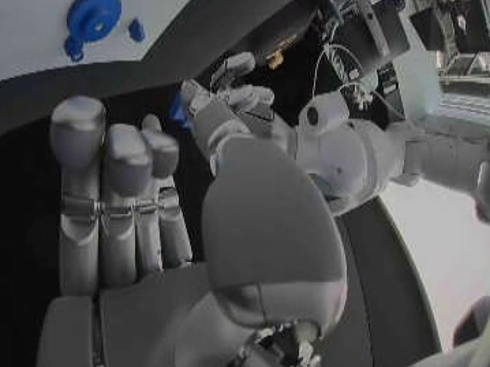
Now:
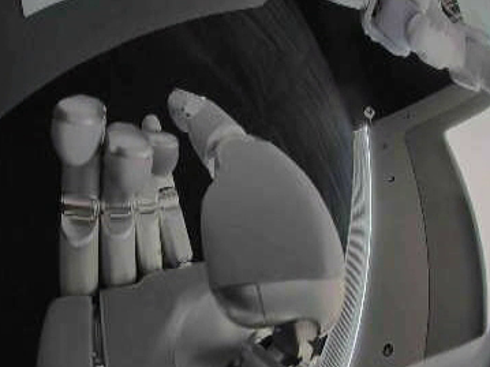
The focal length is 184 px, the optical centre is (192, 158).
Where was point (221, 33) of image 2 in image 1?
[154, 98]
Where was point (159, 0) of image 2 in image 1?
[41, 90]
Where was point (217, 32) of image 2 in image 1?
[150, 97]
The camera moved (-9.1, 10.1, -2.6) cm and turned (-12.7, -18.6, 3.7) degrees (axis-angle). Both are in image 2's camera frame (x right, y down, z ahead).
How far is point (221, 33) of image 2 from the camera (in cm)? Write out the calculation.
Same point in image 1: (154, 98)
Lens distortion: too large to triangulate
Estimated depth ≈ 99.1 cm
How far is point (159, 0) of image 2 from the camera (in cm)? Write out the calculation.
Same point in image 1: (41, 90)
Lens distortion: too large to triangulate
Estimated depth ≈ 26.7 cm
